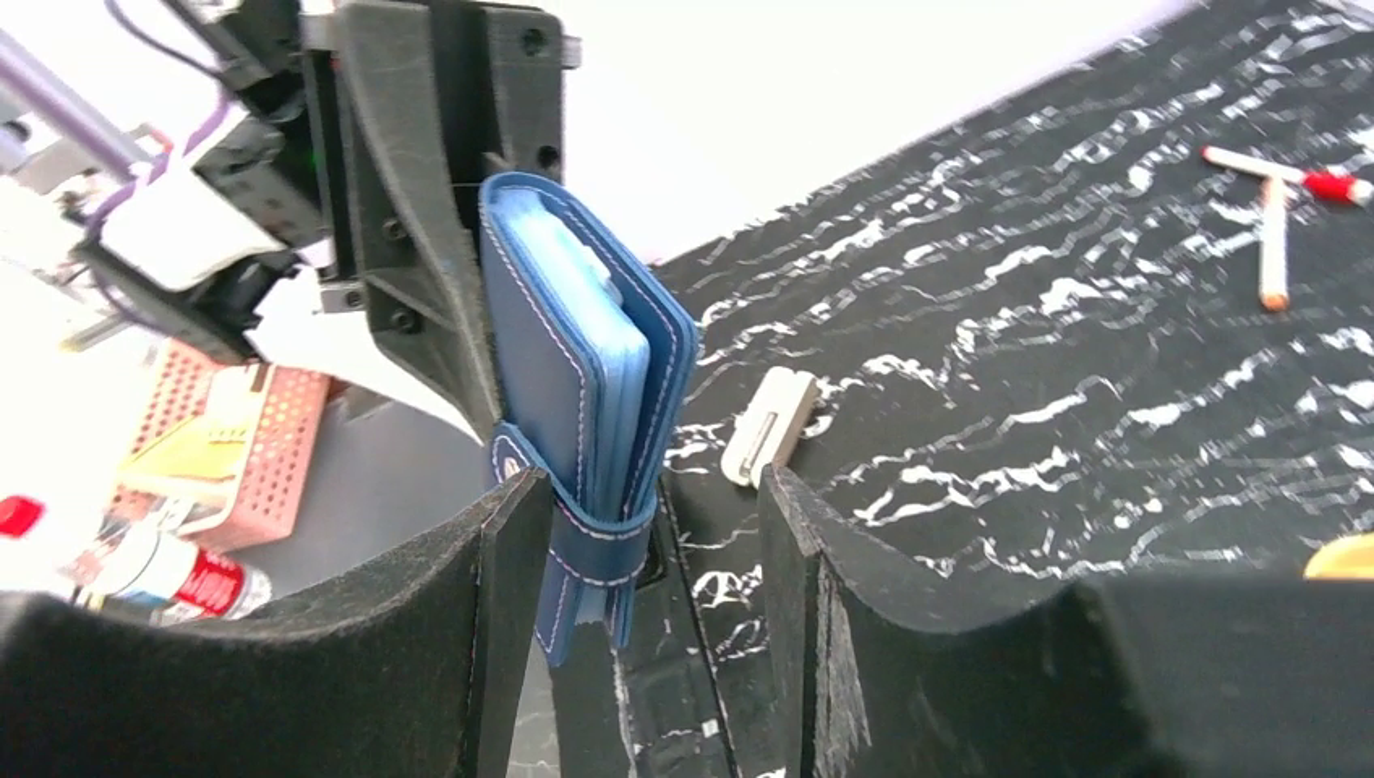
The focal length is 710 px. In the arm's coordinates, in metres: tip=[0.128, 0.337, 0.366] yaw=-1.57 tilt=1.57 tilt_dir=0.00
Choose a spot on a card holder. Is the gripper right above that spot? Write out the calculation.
Card holder: pixel (564, 376)
Where the gripper would land: (651, 479)
Gap right in the image ≈ -0.004 m
Gap up in the image ≈ 0.006 m
Image right, in the arm's axes = (cos(yaw), sin(yaw)) = (cos(-1.57), sin(-1.57)) = (0.001, -1.000)
Image up, in the arm's axes = (-sin(yaw), cos(yaw)) = (1.000, 0.001)
Move = gap right × image right + gap up × image up = -0.004 × (0.001, -1.000) + 0.006 × (1.000, 0.001) = (0.006, 0.004) m
New position = tip + move = (0.128, 0.337) + (0.006, 0.004) = (0.134, 0.341) m
Length of the move = √(0.006² + 0.004²) = 0.007 m
Lined up (within 0.02 m)? 0.007 < 0.02, so yes
